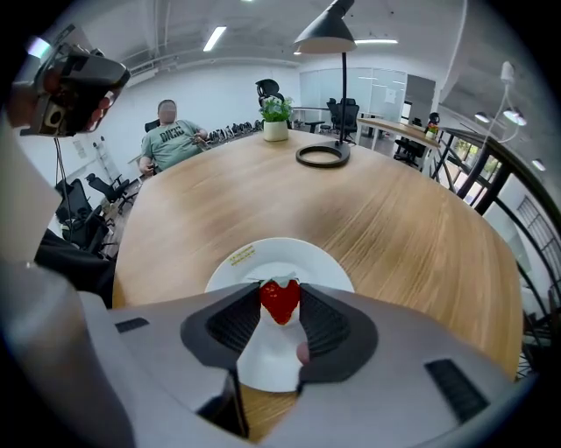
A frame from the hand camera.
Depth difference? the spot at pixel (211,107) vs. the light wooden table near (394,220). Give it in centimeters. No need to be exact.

311 centimetres

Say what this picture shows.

A gripper holds a red strawberry over a white plate on a wooden table in an office-like room.

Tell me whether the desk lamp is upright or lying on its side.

The desk lamp is upright.

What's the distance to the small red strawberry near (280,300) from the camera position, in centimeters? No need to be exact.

10 centimetres

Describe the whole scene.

A wide-angle view shows a gripper holding a strawberry above a white plate on a light wooden table, with a potted plant and a dark desk lamp farther back. A person in a green shirt sits beyond the table on the left. The bright room around them has white walls, black office chairs, other tables and a black railing on the right.

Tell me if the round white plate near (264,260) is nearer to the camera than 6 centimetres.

no

